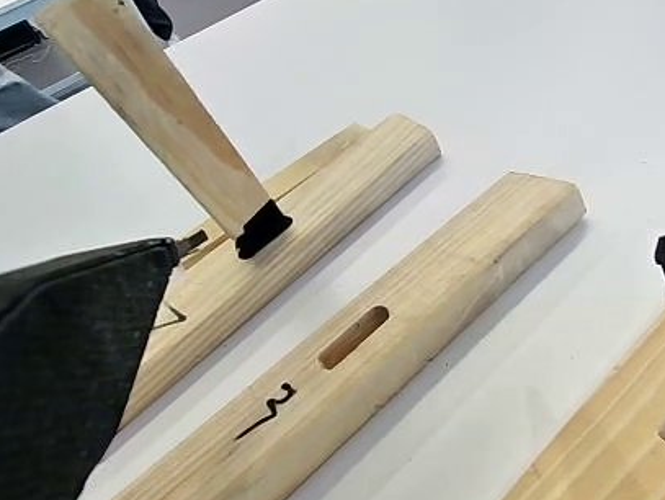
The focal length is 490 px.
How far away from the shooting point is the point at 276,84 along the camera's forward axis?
1.516 feet

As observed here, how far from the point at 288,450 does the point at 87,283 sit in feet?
0.38

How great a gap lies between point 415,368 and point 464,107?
19.9cm

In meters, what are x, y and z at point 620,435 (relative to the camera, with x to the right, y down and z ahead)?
(0.077, 0.050, 0.126)

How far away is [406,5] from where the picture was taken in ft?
1.60

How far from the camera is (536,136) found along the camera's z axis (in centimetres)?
26.8

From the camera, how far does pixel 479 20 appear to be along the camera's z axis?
401 mm

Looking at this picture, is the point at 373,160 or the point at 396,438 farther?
the point at 373,160

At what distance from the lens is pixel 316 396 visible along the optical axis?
180 mm

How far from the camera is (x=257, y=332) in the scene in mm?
245

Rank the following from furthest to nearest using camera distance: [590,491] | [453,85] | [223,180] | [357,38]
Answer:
1. [357,38]
2. [453,85]
3. [223,180]
4. [590,491]

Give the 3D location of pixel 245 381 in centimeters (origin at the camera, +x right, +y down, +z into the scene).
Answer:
(-3.7, 5.7, 22.7)

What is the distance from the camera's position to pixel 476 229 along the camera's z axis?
20.5 cm

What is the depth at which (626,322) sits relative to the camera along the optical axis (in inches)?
6.82

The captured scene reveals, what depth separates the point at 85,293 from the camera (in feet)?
0.26

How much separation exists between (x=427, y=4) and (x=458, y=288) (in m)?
0.38

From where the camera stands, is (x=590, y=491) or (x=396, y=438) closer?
(x=590, y=491)

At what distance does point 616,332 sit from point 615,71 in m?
0.19

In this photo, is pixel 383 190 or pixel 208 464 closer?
pixel 208 464

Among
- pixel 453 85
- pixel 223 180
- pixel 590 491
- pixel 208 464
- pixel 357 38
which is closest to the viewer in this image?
pixel 590 491

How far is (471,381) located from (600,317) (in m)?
0.06

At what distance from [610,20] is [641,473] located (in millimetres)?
326

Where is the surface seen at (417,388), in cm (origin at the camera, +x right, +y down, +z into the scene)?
(3.3, 5.3, 19.1)
